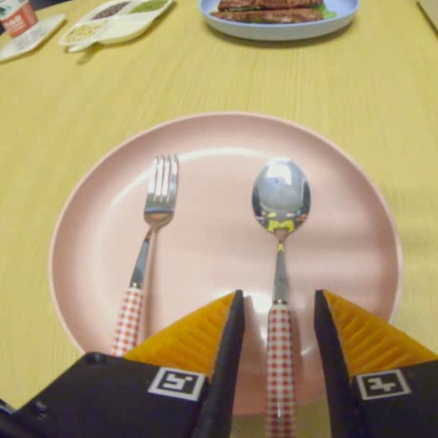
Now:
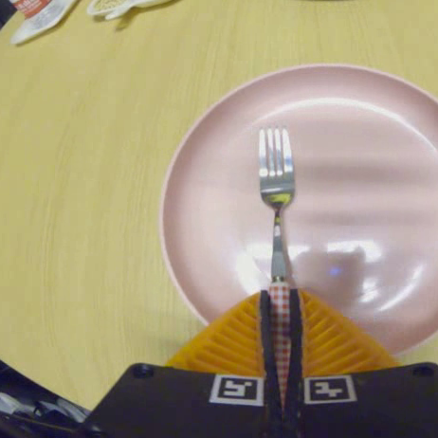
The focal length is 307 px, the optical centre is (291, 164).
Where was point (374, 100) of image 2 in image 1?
[281, 150]
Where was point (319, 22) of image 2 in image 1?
[256, 70]
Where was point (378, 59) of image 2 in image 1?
[304, 109]
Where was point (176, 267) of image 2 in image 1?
[63, 290]
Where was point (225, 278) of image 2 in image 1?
[105, 309]
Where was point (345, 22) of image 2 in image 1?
[282, 70]
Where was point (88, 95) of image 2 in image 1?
[39, 122]
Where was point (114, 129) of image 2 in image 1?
[49, 157]
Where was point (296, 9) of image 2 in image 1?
[238, 56]
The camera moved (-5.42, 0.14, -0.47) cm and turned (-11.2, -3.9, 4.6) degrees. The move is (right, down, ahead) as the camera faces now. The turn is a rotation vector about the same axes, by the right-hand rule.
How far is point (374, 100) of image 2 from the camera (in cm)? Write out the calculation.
In image 1: (281, 150)
Lens distortion: too large to triangulate
Depth by eye ≈ 20.9 cm
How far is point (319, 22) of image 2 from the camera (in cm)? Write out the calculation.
In image 1: (256, 70)
Lens distortion: too large to triangulate
Depth by eye ≈ 27.0 cm
